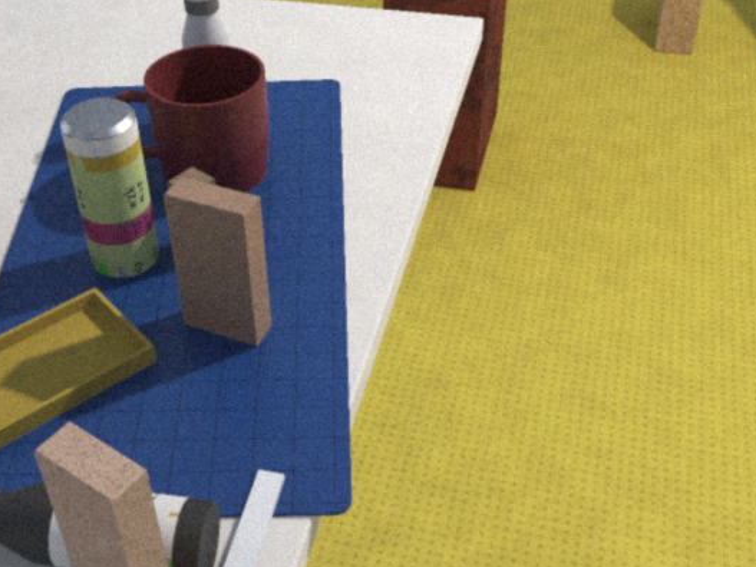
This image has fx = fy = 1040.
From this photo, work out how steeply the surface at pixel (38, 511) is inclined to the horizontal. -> 21 degrees
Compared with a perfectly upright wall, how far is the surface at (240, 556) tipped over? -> 90 degrees
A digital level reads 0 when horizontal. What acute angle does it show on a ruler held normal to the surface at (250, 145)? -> 3 degrees
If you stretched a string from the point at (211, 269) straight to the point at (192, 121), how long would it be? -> 163 mm
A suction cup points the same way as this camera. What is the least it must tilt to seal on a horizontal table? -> 49 degrees
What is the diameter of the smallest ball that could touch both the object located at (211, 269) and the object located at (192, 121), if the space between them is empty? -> 126 mm
